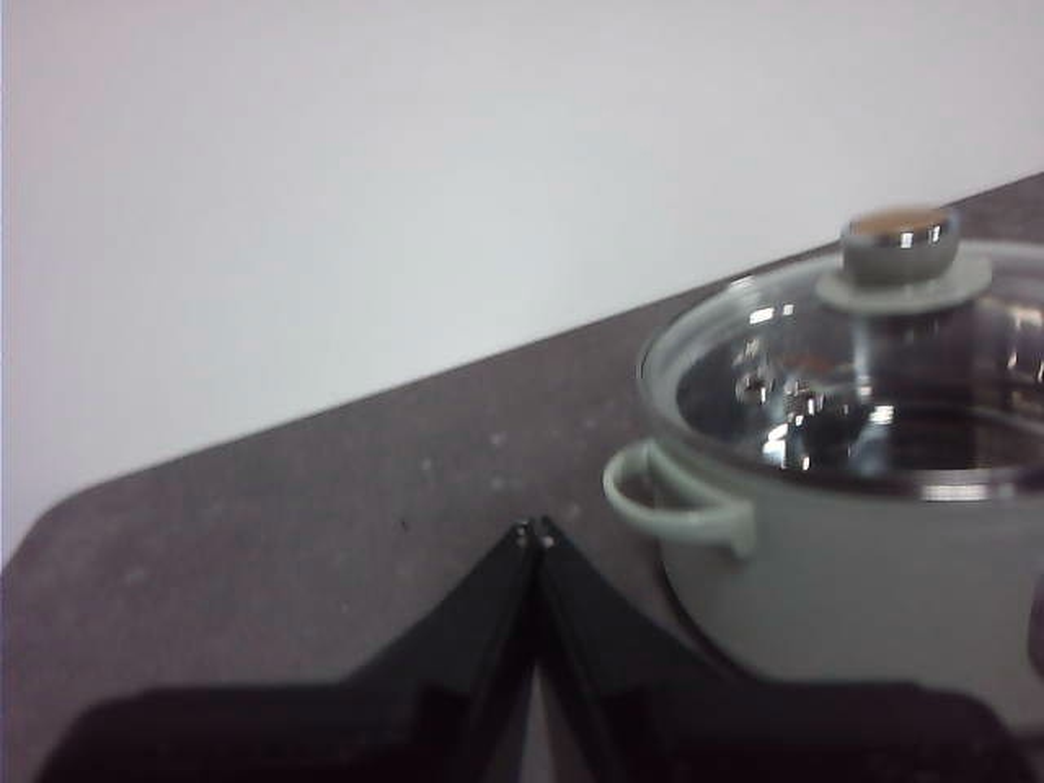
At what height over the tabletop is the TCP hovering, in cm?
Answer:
approximately 22.6 cm
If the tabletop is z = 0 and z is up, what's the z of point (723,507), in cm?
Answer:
approximately 12.5 cm
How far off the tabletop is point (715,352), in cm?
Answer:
approximately 12.9 cm
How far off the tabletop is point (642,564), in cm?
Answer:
approximately 0.0 cm
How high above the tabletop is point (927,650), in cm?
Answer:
approximately 7.7 cm
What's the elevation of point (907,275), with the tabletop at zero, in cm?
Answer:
approximately 18.1 cm
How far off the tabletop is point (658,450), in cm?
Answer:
approximately 12.7 cm
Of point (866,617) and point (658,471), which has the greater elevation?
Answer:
point (658,471)
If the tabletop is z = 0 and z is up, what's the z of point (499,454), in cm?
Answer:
approximately 0.0 cm
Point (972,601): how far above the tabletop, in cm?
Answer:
approximately 10.1 cm
